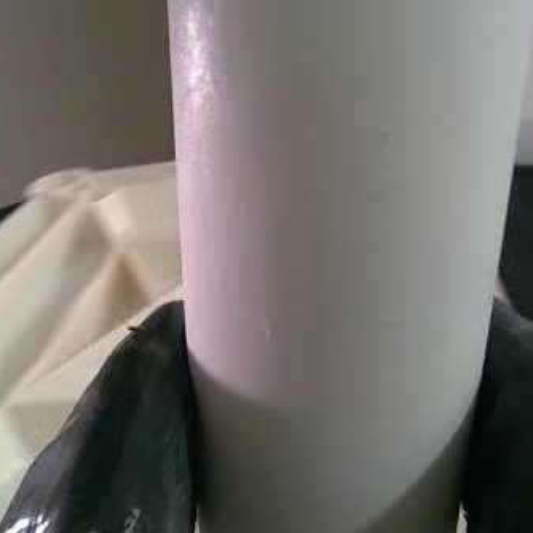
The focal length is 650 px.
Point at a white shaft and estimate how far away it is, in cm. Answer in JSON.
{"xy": [351, 31], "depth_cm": 5.7}
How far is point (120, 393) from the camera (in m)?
0.07
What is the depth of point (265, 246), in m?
0.06
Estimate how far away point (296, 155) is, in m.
0.06
